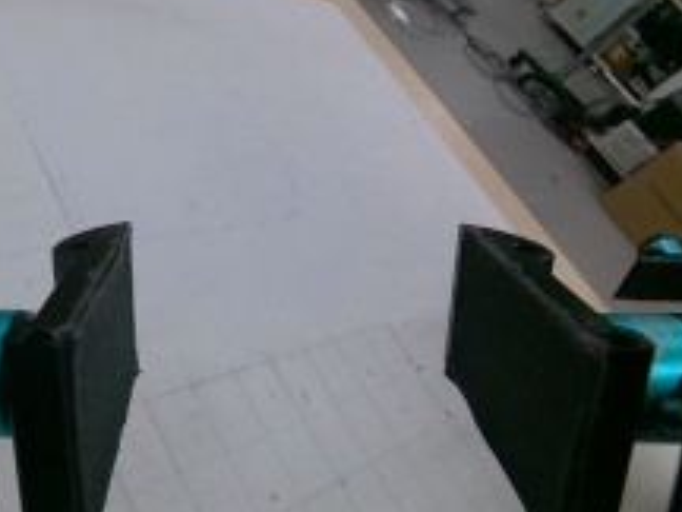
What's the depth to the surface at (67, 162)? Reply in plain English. It's roughly 24.2 cm from the lens.
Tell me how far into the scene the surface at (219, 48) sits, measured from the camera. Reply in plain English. About 38.4 cm from the camera.
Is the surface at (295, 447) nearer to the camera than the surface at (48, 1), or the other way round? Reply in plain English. The surface at (295, 447).
